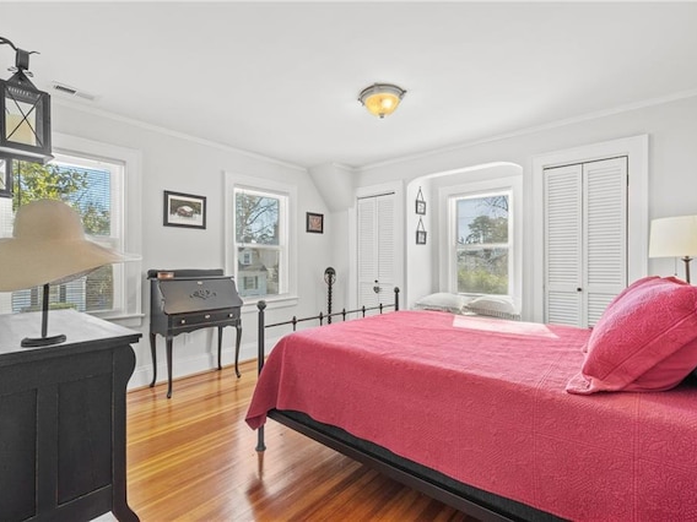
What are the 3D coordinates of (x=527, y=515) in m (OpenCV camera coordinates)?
(0.64, 0.91, 1.31)

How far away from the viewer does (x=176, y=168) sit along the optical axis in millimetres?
3665

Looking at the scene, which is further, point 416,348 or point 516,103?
point 516,103

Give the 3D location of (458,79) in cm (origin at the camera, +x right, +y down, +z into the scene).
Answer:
(77, -128, 257)

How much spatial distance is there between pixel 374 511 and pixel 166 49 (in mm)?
2779

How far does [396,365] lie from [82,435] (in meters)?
1.23

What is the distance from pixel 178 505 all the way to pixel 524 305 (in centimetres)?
330

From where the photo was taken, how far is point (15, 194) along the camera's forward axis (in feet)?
9.09

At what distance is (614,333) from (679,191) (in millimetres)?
2374

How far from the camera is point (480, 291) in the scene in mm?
4506

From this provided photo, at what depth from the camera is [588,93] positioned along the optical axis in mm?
2830

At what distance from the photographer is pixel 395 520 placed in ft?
5.43

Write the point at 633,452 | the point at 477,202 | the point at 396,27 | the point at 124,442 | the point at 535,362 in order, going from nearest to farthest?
the point at 633,452, the point at 124,442, the point at 535,362, the point at 396,27, the point at 477,202

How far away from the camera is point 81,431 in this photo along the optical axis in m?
1.23

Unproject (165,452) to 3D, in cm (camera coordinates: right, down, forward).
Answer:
(-113, 118, 223)

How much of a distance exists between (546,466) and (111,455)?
1522 millimetres

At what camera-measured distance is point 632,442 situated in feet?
3.66

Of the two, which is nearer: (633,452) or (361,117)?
(633,452)

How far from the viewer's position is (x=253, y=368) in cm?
398

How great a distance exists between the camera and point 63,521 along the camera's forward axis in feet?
3.89

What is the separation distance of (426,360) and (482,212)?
329cm

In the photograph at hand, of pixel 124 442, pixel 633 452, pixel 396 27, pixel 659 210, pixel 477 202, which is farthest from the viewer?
pixel 477 202
